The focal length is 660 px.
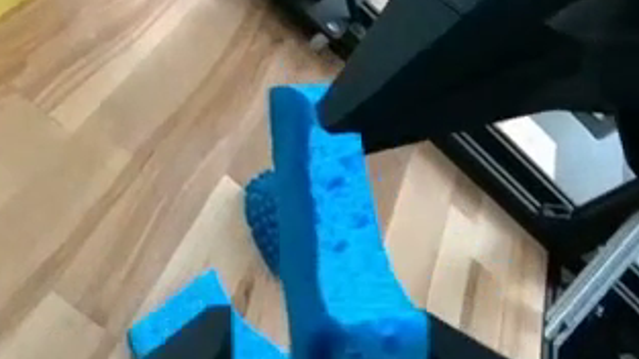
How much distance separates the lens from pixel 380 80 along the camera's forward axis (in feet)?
0.451

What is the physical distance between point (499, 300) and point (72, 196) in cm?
37.7

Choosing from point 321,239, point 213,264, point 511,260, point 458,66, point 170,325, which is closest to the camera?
point 321,239

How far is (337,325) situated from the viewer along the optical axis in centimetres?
8.9

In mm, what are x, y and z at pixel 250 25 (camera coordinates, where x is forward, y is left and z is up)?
(543, 57, 124)

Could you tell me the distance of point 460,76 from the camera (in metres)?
0.137

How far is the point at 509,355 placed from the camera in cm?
55.1

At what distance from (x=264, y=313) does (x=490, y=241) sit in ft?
0.939

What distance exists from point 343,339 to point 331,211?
35mm

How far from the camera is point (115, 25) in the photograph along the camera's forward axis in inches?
17.60

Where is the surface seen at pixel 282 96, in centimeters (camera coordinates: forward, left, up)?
(16.2, 0.9, 2.0)

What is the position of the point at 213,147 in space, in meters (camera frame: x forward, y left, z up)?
(0.449, 0.073, 0.021)

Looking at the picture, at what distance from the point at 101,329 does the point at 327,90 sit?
240 mm

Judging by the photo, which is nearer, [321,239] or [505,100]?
[321,239]

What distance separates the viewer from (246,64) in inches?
20.30

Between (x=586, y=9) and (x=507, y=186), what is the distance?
20.73 inches

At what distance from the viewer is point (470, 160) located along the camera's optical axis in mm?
643

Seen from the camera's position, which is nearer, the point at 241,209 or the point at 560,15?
the point at 560,15

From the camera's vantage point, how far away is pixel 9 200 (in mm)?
335

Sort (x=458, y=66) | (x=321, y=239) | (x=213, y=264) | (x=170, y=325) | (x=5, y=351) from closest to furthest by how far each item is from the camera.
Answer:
(x=321, y=239), (x=458, y=66), (x=5, y=351), (x=170, y=325), (x=213, y=264)

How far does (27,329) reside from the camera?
12.15 inches

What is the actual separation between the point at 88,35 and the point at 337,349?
0.390 metres

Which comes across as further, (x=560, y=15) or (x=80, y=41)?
(x=80, y=41)
